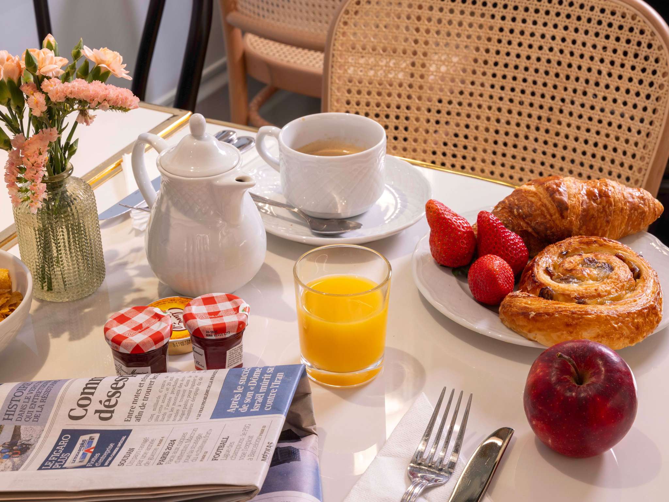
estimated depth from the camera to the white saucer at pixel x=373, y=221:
82.4 centimeters.
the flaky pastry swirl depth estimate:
68.3 centimeters.
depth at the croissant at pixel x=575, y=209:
76.5 centimeters.
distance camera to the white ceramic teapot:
69.5 centimeters.
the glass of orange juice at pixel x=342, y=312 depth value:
65.2 centimeters.
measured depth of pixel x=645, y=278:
70.0 centimeters.
